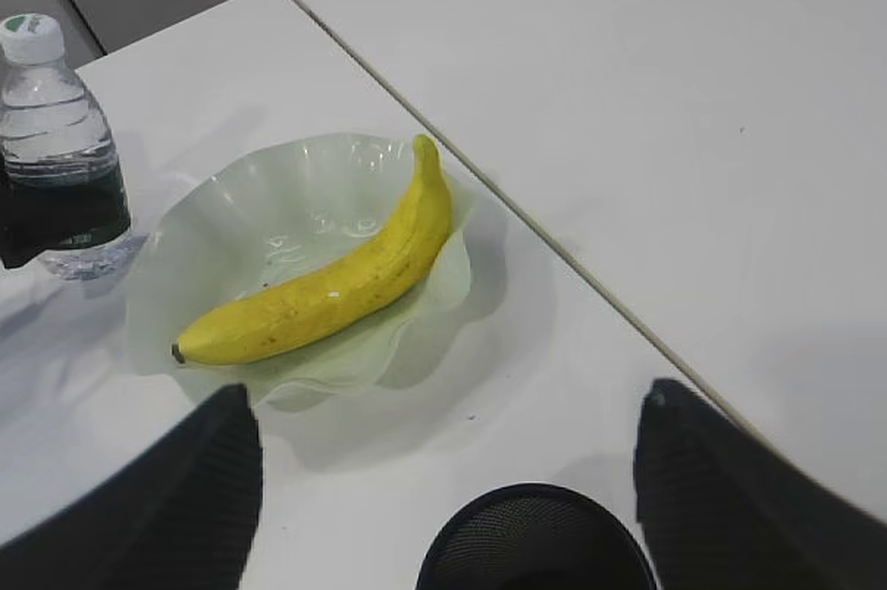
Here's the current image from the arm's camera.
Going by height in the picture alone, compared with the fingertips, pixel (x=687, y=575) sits lower.
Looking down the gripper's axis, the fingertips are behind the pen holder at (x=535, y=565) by 0.136 meters.
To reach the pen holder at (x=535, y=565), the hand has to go right.
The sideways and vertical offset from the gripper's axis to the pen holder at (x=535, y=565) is 0.043 meters to the right and 0.189 meters down.
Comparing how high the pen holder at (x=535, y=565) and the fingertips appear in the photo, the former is lower.
